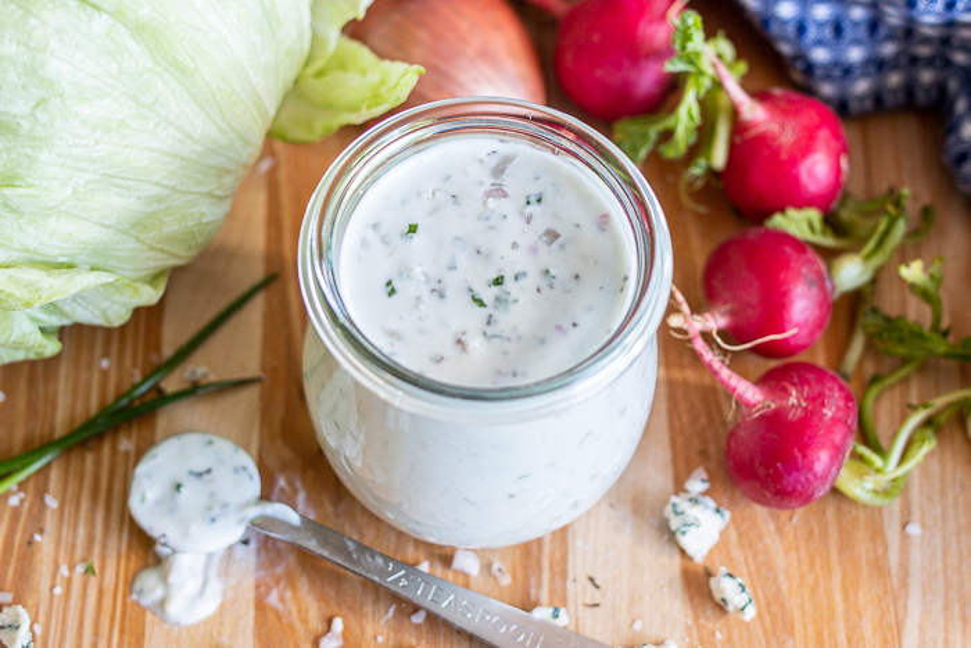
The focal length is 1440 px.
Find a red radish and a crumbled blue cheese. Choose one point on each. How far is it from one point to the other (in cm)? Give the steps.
Red radish: at (788, 282), depth ≈ 31.4 cm
Crumbled blue cheese: at (695, 523), depth ≈ 30.6 cm
Offset across the image ≈ 5.6 cm
Depth offset = 31.4 − 30.6 = 0.8 cm
Distance = √(offset across the image² + depth offset²) = √(5.6² + 0.8²) = 5.7 cm
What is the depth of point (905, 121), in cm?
36.3
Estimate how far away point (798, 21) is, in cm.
34.9
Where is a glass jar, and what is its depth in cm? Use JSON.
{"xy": [458, 426], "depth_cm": 25.2}
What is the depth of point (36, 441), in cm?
31.8
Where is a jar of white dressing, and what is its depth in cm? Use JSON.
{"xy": [483, 319], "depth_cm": 25.8}
